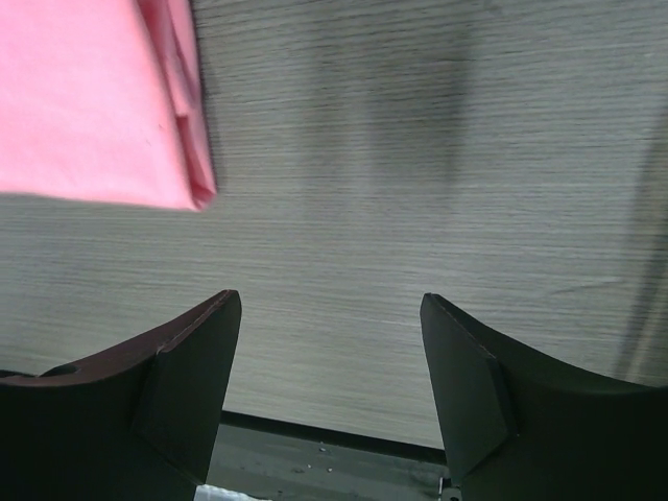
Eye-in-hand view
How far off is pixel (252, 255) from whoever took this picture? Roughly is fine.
9 inches

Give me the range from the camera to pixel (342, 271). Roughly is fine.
9 inches

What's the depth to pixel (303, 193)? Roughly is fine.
8 inches

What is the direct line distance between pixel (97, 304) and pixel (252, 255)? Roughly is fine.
6 inches

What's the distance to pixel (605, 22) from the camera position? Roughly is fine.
6 inches

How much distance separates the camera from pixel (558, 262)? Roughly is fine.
8 inches

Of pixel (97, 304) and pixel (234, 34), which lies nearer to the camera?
pixel (234, 34)

